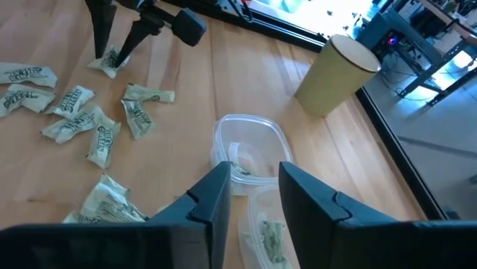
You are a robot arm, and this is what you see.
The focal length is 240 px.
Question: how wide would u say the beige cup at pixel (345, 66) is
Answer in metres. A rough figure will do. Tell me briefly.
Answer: 0.08 m

